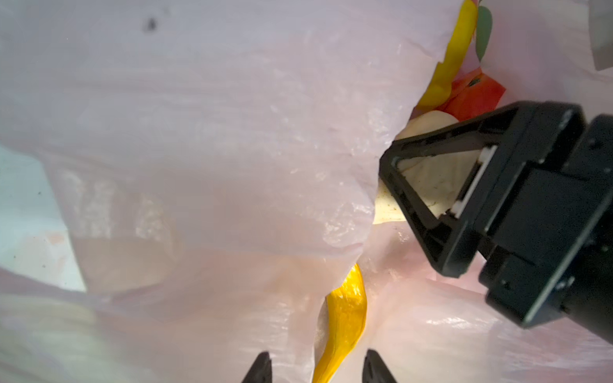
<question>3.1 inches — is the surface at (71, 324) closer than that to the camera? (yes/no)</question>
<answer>no</answer>
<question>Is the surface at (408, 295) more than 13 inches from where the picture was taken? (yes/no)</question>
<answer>no</answer>
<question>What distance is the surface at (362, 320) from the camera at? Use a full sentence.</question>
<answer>The surface at (362, 320) lies at roughly 6.8 inches from the camera.</answer>
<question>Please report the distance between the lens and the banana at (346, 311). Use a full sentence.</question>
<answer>The banana at (346, 311) lies at roughly 6.6 inches from the camera.</answer>
